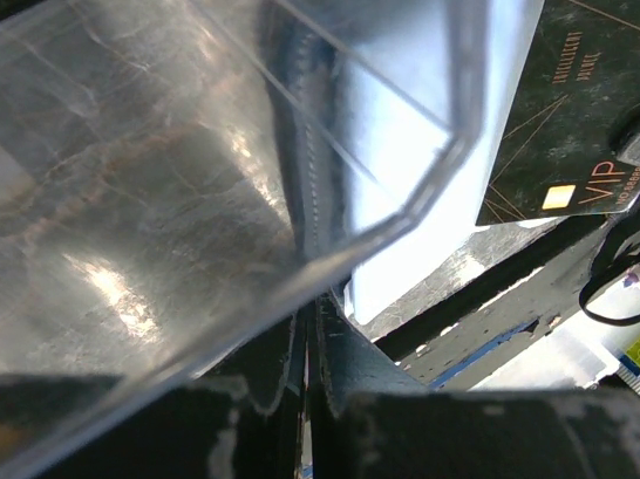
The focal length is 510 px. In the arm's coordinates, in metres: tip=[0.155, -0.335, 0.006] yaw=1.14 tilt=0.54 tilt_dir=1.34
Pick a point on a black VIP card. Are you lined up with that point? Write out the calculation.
Black VIP card: at (635, 32)
Spot straight below the gripper: (304, 283)
Gap right in the picture ~ 0.081 m
Gap up in the picture ~ 0.066 m
Picture right, in the arm's axes = (cos(yaw), sin(yaw)) = (cos(1.14), sin(1.14)) = (0.418, 0.909)
Picture up, in the arm's axes = (-sin(yaw), cos(yaw)) = (-0.909, 0.418)
Move = gap right * picture right + gap up * picture up = 0.081 * (0.418, 0.909) + 0.066 * (-0.909, 0.418) = (-0.026, 0.101) m
Goal = tip + move = (0.155, -0.335) + (-0.026, 0.101) = (0.129, -0.234) m
Length of the move = sqrt((-0.026)**2 + 0.101**2) = 0.104 m
Lined up (within 0.02 m)? 0.104 >= 0.02, so no
